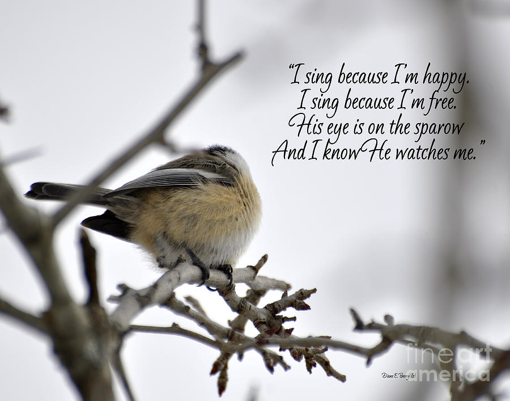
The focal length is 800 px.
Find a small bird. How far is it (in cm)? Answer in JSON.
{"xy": [179, 210], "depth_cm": 38.3}
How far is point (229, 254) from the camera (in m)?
0.383
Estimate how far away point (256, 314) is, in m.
0.325
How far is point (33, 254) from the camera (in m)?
0.195
